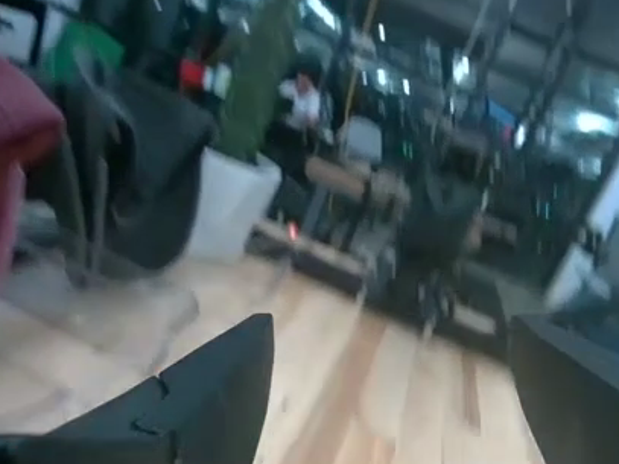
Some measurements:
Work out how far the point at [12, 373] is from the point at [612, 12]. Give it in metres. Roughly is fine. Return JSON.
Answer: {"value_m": 4.83}
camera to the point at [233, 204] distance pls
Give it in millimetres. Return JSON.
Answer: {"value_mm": 643}
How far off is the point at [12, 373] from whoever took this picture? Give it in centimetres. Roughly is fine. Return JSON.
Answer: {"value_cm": 36}
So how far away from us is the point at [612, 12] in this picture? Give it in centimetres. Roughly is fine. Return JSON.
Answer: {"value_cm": 389}
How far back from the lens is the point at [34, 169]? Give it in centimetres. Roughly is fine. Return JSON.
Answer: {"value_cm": 44}
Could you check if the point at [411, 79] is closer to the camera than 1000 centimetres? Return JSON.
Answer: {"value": true}
